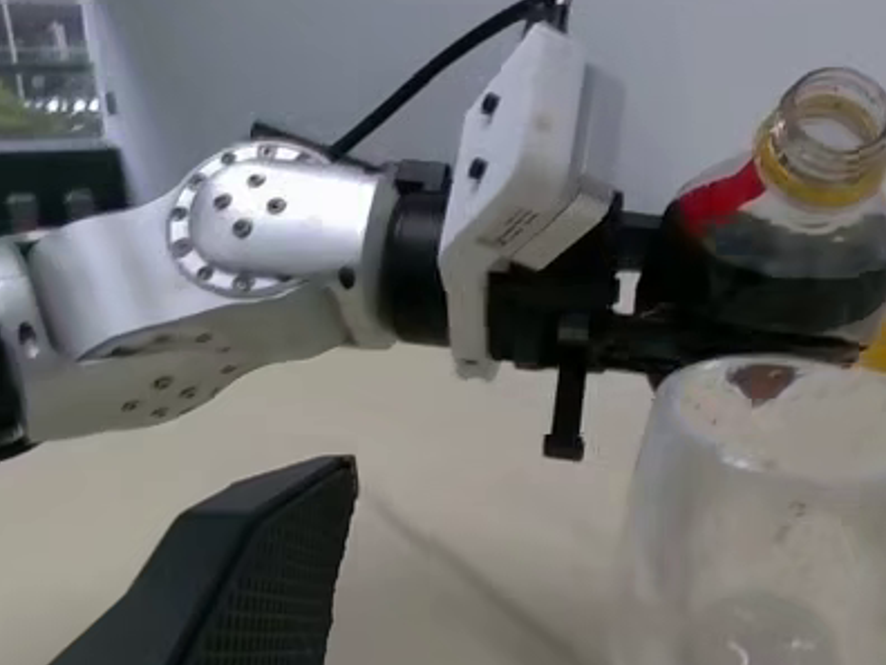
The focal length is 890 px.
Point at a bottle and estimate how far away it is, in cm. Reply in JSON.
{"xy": [784, 242], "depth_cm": 22.9}
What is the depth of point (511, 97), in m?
0.211
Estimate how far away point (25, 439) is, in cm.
26.1
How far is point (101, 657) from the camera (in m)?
0.062
